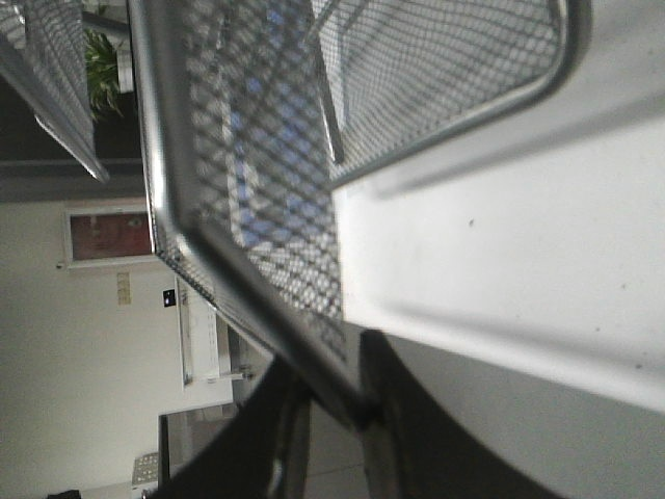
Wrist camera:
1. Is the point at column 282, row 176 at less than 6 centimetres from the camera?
Nope
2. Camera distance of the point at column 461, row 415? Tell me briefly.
Looks like 23.0 centimetres.
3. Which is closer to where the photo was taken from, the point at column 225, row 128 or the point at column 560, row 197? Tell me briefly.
The point at column 225, row 128 is nearer the lens.
